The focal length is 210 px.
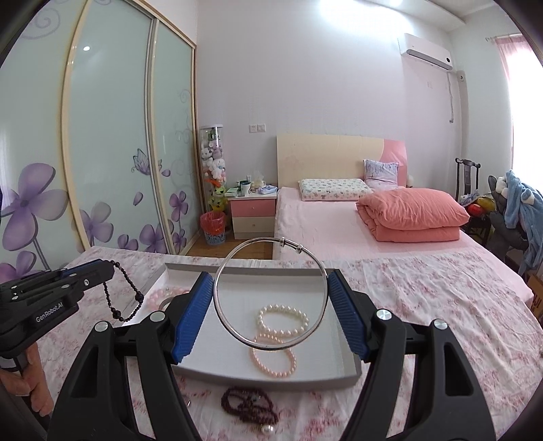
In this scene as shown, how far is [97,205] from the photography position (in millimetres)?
851

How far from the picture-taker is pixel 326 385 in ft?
0.54

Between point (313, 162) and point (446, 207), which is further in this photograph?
point (313, 162)

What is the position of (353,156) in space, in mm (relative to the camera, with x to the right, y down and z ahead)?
(863, -667, 2007)

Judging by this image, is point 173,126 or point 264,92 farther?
point 264,92

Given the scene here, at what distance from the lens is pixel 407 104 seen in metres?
1.79

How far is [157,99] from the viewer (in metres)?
1.29

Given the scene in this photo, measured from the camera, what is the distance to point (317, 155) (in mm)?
2038

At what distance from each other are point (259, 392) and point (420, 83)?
9.926ft

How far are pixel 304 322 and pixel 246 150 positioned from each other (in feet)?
6.86

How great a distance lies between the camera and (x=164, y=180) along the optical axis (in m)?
1.54

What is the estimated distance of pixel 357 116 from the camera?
75.60 inches

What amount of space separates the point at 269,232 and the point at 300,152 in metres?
0.87

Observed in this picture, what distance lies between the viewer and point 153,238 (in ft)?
4.64

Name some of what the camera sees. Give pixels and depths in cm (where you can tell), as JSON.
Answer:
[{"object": "pale pink pearl bracelet", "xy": [273, 359]}, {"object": "white pearl bracelet", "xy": [283, 320]}, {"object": "folded salmon quilt", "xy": [411, 213], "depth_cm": 97.3}, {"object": "pink flowered bedspread", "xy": [441, 305], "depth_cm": 24.9}, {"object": "pink bedside cabinet", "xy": [252, 213], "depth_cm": 200.7}]

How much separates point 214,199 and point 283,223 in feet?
3.32

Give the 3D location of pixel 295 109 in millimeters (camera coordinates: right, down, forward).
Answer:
(250, -1150, 1958)

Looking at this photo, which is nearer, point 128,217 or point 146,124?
point 128,217
